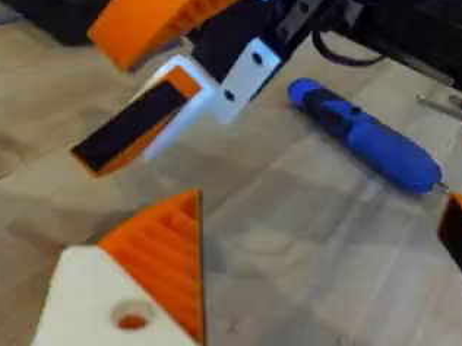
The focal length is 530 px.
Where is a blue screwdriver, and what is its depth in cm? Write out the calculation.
Position in the image: (383, 148)
Opposite edges: (356, 155), (379, 121)
Apparent size = √((379 - 356)² + (155 - 121)²) = 41 px
True size ≈ 4.4 cm
Distance = focal length · true size / apparent size = 530 · 4.4 / 41 = 56.9 cm
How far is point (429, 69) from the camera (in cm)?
170.2
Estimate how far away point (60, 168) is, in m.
0.445
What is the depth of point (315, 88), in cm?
64.2
